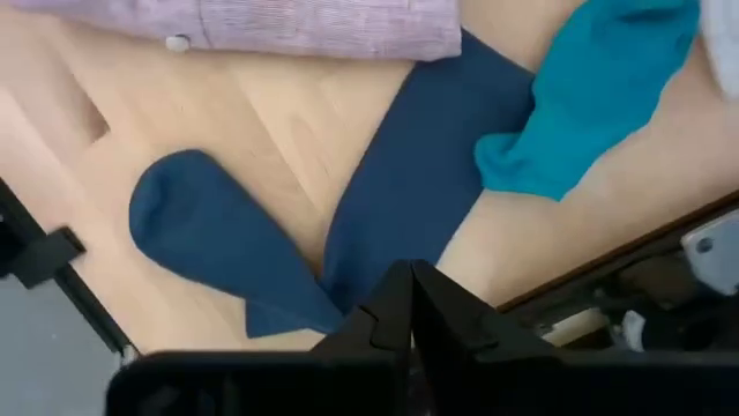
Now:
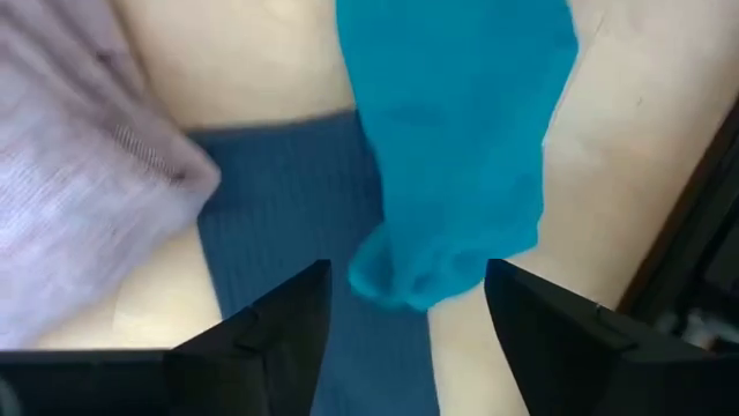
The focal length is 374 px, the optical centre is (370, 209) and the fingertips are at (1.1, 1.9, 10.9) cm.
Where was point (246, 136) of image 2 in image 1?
[480, 46]
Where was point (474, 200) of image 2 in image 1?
[556, 149]
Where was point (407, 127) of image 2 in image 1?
[557, 96]
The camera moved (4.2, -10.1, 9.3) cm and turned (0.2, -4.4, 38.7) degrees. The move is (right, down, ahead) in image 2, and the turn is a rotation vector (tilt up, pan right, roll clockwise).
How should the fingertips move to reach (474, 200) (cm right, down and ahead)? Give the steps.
Match in image 1: (556, 149)
Lens distortion: small
Corrected for the turn = (556, 149) rotated by (-0.2, 4.4, -38.7) degrees = (509, 32)
Parallax in y = 32 - 200 = -168 px
Pixels from centre = 32 - 209 = -177 px
Depth = (focal length × move down - pixels from centre × move ahead) / parallax = (374 × (-10.1) - (-177) × 9.3) / (-168) = (-3777.4 - (-1646.1)) / (-168) = -2131.3 / (-168) = 12.7 cm
Right of the camera = (x - centre x) × depth / focal length = (474 - 370) × 12.7 / 374 = 3.5 cm
Down from the camera = (y - centre y) × depth / focal length = (200 - 209) × 12.7 / 374 = -0.3 cm
Offset = (right, down, depth) - fingertips = (3.5, -0.3, 12.7) - (1.1, 1.9, 10.9) = (2.4, -2.2, 1.8) cm
Between the fingers? no
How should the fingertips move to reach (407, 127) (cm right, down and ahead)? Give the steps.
Match in image 1: (557, 96)
Lens distortion: small
Corrected for the turn = (557, 96) rotated by (-0.2, 4.4, -38.7) degrees = (475, -11)
Parallax in y = -11 - 127 = -138 px
Pixels from centre = -11 - 209 = -220 px
Depth = (focal length × move down - pixels from centre × move ahead) / parallax = (374 × (-10.1) - (-220) × 9.3) / (-138) = (-3777.4 - (-2046)) / (-138) = -1731.4 / (-138) = 12.5 cm
Right of the camera = (x - centre x) × depth / focal length = (407 - 370) × 12.5 / 374 = 1.2 cm
Down from the camera = (y - centre y) × depth / focal length = (127 - 209) × 12.5 / 374 = -2.7 cm
Offset = (right, down, depth) - fingertips = (1.2, -2.7, 12.5) - (1.1, 1.9, 10.9) = (0.1, -4.6, 1.6) cm
Between the fingers? no
